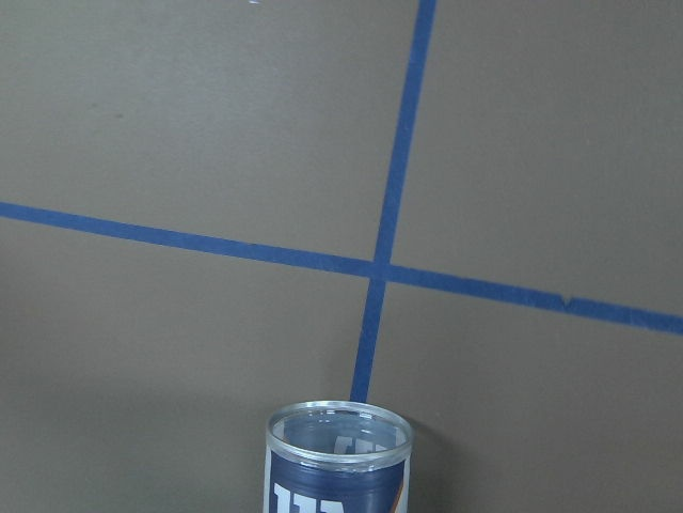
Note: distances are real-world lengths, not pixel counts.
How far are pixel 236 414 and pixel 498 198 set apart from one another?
0.668ft

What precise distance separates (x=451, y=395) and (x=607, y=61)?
0.660 ft

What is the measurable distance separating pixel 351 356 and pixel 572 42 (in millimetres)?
214

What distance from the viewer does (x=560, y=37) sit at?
0.269m

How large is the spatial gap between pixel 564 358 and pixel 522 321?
29 millimetres

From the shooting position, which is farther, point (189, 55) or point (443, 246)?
point (189, 55)

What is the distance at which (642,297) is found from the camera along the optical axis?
10.32 inches

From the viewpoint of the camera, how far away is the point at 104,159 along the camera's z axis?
12.78 inches

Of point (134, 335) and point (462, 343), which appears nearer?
point (462, 343)

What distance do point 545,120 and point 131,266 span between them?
26.5cm

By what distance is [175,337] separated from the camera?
31.6 cm

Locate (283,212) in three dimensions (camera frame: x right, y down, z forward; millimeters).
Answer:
(-35, -28, 301)

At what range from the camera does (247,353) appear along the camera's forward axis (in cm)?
30.6

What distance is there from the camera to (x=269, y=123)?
0.302m

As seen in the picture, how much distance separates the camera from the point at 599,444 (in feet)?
0.877

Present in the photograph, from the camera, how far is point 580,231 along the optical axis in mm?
268

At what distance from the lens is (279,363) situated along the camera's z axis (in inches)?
11.91

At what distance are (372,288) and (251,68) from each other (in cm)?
15.3

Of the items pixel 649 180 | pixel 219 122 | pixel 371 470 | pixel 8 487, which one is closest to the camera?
pixel 371 470

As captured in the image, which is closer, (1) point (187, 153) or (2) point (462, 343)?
(2) point (462, 343)

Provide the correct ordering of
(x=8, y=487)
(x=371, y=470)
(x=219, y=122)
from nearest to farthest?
1. (x=371, y=470)
2. (x=219, y=122)
3. (x=8, y=487)

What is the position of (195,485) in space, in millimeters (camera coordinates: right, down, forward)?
(-92, 144, 314)

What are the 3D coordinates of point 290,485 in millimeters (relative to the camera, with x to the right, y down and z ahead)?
(-23, 105, 229)
